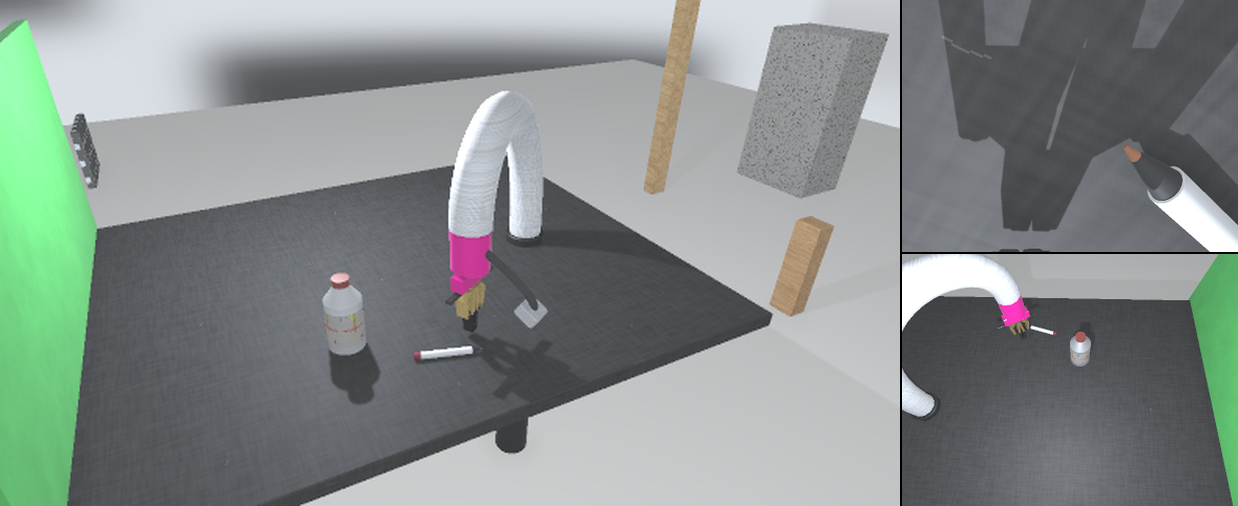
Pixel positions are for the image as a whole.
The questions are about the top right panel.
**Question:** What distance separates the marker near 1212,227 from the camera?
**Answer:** approx. 118 millimeters

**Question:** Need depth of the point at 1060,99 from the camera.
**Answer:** approx. 103 millimeters

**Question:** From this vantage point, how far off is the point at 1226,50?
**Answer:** approx. 98 millimeters

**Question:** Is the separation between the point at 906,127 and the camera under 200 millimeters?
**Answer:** yes

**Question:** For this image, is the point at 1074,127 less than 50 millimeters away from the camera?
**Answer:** no

